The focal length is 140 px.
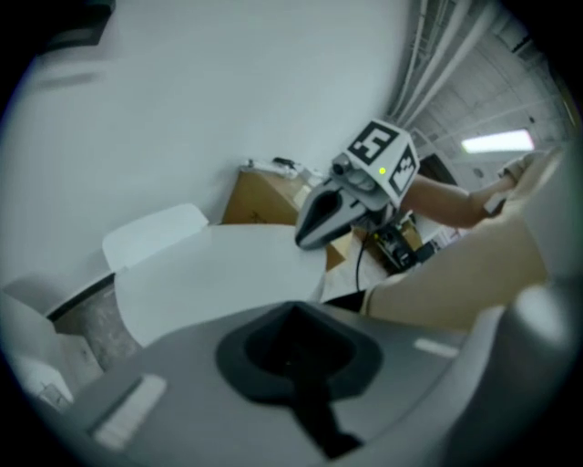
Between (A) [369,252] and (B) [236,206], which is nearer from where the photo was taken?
(B) [236,206]

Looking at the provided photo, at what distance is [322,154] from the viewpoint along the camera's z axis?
1557mm

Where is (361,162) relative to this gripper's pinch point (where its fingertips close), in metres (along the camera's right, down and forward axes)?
(0.068, -0.133, 0.026)

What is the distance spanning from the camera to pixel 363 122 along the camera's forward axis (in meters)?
1.590

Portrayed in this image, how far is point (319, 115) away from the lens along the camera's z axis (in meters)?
0.849

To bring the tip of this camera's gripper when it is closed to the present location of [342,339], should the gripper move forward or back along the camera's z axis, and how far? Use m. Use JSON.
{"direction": "back", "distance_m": 0.055}

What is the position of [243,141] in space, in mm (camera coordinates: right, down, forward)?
(-259, -472, 609)

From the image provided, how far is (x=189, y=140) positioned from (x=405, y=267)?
3.888 m

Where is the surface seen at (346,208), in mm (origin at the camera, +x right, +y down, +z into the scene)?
(66, -31, 164)

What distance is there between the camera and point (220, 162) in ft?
1.993

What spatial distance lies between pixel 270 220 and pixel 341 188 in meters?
0.644

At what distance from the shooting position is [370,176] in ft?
0.486

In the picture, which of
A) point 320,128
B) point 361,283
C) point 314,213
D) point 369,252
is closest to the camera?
point 314,213

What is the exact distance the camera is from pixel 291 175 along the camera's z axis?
3.177 feet

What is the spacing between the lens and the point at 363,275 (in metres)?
2.136

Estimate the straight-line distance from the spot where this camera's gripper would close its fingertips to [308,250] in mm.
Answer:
100

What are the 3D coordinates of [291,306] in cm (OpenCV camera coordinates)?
(-0.2, 5.8, 10.0)

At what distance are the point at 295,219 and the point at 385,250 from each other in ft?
9.169

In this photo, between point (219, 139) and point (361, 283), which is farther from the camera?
point (361, 283)

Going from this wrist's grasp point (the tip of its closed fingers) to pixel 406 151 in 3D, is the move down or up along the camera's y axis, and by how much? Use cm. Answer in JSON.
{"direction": "up", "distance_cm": 13.8}

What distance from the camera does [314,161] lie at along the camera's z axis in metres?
1.565

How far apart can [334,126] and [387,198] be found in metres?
1.491

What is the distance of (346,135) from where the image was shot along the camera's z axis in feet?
5.182

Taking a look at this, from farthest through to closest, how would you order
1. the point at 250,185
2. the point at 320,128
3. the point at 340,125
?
the point at 340,125 → the point at 320,128 → the point at 250,185

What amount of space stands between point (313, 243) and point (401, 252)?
3.483 m

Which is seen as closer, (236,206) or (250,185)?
(250,185)
